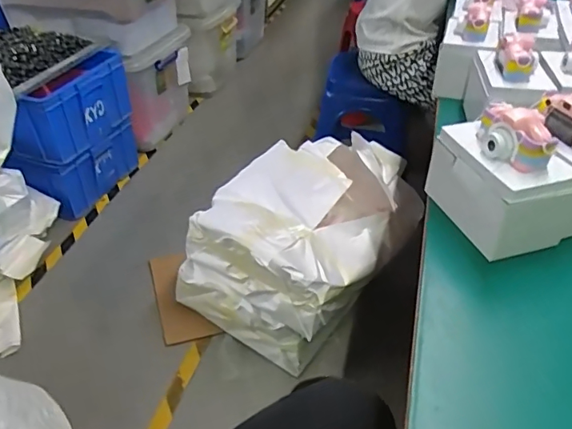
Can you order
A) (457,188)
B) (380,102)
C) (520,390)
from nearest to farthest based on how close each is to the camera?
(520,390) → (457,188) → (380,102)

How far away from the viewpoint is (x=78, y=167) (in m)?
1.739

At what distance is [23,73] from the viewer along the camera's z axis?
1.632 meters

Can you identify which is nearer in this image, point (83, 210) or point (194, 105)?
point (83, 210)

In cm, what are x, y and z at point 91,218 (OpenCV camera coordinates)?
(-71.4, 1.6, 181.3)

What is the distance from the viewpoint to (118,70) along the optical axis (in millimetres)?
1863

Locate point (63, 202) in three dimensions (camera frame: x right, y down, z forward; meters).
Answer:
(-0.793, -0.044, 1.758)

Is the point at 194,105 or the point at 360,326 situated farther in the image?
the point at 194,105

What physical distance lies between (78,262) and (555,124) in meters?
1.527

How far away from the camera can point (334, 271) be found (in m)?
1.164

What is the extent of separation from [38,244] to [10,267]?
0.116 m

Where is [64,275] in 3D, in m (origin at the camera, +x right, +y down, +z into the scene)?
(-0.735, 0.203, 1.636)

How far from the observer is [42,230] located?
1.640 m

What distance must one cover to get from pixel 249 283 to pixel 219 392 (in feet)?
1.017

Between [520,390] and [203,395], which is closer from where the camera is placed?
[520,390]

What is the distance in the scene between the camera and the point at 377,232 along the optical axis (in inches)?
49.96

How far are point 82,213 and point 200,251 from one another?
29.22 inches

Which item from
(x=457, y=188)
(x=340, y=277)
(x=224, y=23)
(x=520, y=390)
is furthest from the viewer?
(x=224, y=23)

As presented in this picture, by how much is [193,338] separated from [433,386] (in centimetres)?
107.0

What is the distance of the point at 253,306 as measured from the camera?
4.013 ft

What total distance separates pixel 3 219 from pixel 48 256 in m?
0.180

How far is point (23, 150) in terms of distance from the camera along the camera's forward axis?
161.8 cm

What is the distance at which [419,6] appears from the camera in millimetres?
1370
